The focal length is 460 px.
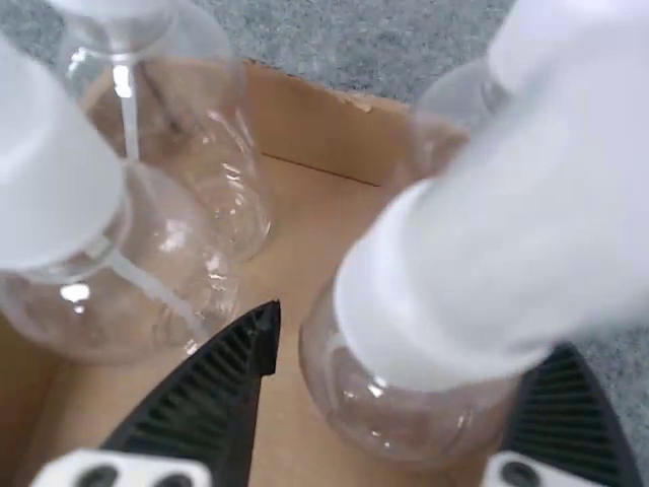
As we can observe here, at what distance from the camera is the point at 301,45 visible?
31.6 centimetres

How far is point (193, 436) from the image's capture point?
3.34 inches

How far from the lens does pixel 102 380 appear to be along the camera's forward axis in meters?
0.22

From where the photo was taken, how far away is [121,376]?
0.717 ft

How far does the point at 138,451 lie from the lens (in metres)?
0.08

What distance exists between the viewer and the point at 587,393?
0.09 m

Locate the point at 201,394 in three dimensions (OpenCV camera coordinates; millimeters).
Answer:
(-25, 32, 96)

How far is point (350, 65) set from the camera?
312 millimetres

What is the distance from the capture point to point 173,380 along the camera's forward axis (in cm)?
9.7

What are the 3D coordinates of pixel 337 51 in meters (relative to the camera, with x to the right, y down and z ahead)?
(0.012, -0.129, 0.316)

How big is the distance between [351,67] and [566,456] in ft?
0.92

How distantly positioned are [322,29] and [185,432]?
0.970 ft

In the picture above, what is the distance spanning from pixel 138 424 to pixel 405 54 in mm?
291

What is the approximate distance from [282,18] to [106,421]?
268 mm

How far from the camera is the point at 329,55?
31.5 centimetres

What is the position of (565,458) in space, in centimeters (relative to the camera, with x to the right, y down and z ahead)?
(4.1, 3.7, 7.7)

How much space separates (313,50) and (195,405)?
0.911 ft

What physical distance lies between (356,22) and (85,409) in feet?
0.93
